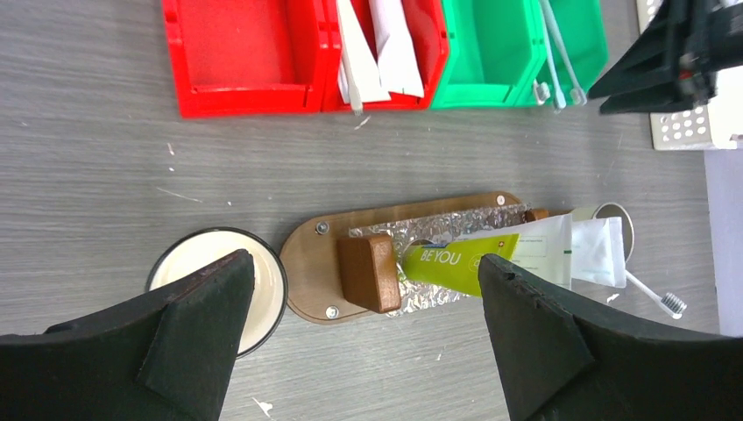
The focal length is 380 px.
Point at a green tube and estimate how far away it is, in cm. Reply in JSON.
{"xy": [456, 260], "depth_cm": 26.2}
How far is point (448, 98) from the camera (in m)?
0.408
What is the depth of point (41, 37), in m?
0.296
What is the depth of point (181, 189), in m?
0.330
